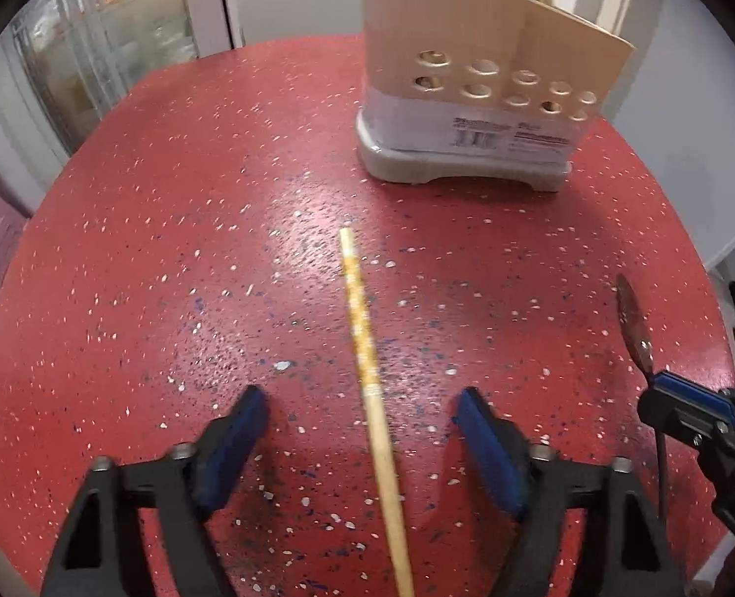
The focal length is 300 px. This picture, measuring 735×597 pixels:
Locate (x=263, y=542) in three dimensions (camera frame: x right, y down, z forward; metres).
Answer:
(-0.042, 0.099, 0.089)

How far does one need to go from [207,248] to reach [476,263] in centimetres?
14.7

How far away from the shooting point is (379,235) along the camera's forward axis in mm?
158

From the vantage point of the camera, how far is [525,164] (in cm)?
16.4

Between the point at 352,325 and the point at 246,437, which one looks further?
the point at 352,325

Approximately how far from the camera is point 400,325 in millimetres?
135

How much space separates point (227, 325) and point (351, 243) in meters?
0.07

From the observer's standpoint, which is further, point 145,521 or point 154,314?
point 154,314

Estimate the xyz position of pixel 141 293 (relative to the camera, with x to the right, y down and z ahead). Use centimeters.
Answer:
(-12.9, -0.4, 13.9)

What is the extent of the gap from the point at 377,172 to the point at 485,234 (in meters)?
0.07

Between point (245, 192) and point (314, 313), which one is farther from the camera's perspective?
point (245, 192)

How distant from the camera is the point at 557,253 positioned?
159 millimetres

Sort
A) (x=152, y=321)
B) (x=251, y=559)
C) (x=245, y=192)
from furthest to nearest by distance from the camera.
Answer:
(x=245, y=192) > (x=152, y=321) > (x=251, y=559)

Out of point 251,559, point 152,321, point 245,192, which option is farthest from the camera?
point 245,192

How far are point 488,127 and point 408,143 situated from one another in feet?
0.15

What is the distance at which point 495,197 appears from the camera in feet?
0.58

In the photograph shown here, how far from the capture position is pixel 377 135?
0.520 ft

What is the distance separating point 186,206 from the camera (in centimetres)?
16.9

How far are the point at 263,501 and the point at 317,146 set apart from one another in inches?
8.40

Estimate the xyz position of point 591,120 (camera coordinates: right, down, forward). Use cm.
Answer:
(14.2, -11.5, 12.9)

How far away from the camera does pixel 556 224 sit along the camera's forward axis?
171 mm

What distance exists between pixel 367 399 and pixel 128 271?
0.16 m

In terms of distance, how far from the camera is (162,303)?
13.7cm
